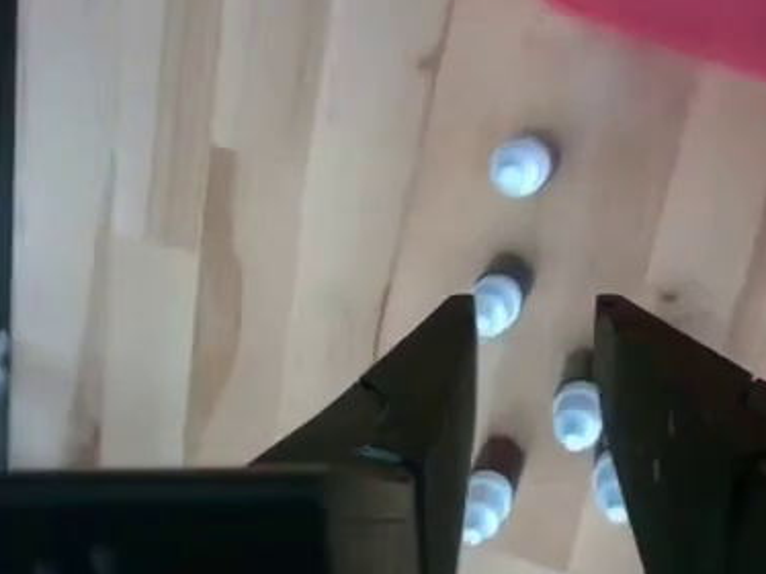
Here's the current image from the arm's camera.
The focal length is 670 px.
Input: Looking at this photo, what's the depth of the small bottle located at [521, 158] (cm)? No need to be exact.
Output: 20 centimetres.
